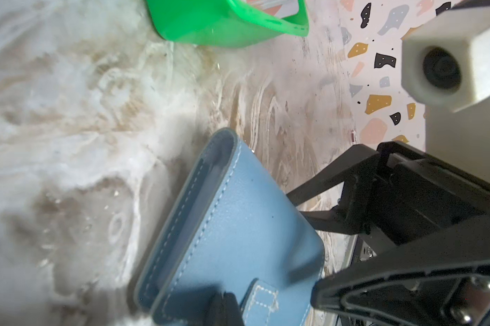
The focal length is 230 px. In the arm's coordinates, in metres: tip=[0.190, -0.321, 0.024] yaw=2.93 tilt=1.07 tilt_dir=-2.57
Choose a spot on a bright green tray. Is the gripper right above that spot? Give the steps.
Bright green tray: pixel (199, 13)
Where the gripper would land: (222, 306)
Error right in the picture ≈ -0.033 m
Error up in the picture ≈ 0.096 m
Picture right, in the arm's axes = (cos(yaw), sin(yaw)) = (cos(2.93), sin(2.93)) = (-0.978, 0.210)
Picture up, in the arm's axes = (-sin(yaw), cos(yaw)) = (-0.210, -0.978)
Move = error right · picture right + error up · picture up = -0.033 · (-0.978, 0.210) + 0.096 · (-0.210, -0.978) = (0.012, -0.101) m
Goal = tip + move = (0.190, -0.321) + (0.012, -0.101) = (0.202, -0.422) m
Distance to move = √(0.012² + (-0.101)²) = 0.102 m
Lined up (within 0.02 m)? 0.102 ≥ 0.02, so no
